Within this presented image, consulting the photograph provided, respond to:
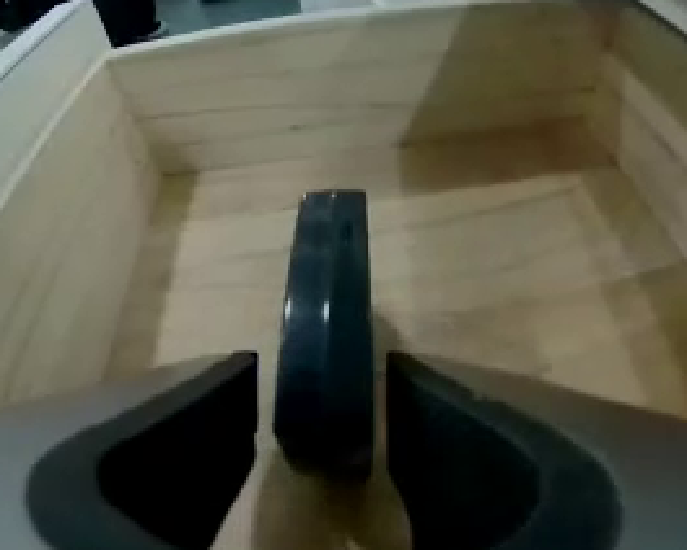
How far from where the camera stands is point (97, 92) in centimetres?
13.9

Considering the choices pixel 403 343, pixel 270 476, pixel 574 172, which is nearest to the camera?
pixel 270 476

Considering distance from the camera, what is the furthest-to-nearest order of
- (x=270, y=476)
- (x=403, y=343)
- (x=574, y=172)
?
1. (x=574, y=172)
2. (x=403, y=343)
3. (x=270, y=476)

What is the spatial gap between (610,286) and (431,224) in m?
0.080

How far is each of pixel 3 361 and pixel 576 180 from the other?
0.800ft

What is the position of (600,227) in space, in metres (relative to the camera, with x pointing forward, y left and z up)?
(0.162, -0.117, 0.017)

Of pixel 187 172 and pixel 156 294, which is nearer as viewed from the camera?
pixel 156 294

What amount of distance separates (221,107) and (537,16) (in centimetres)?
15.7

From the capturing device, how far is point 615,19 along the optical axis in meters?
0.144

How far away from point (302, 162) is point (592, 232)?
0.476ft

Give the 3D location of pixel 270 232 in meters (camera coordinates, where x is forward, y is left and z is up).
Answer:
(0.178, 0.034, 0.019)

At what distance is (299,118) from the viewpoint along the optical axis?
177mm

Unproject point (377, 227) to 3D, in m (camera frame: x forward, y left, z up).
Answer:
(0.176, -0.015, 0.021)

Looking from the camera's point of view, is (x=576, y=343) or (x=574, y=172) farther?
(x=574, y=172)

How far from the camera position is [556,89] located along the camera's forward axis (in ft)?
0.577

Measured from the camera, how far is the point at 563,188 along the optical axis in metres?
0.175

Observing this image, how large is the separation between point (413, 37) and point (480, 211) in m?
0.085

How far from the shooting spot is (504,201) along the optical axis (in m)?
0.175

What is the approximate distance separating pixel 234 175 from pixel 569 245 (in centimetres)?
16.6

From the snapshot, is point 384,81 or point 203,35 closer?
point 203,35

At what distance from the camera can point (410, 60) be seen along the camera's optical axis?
157 mm

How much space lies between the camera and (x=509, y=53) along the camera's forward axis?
157 millimetres

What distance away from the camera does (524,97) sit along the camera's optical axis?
178mm
